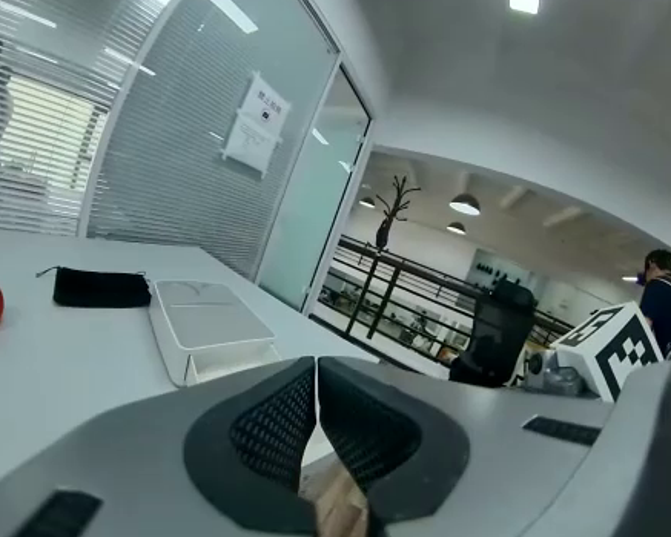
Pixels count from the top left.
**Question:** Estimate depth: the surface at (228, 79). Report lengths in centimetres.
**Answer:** roughly 77.7 cm

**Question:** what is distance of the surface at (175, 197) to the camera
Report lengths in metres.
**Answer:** roughly 0.840 m

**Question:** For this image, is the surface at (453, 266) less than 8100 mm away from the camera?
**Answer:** yes

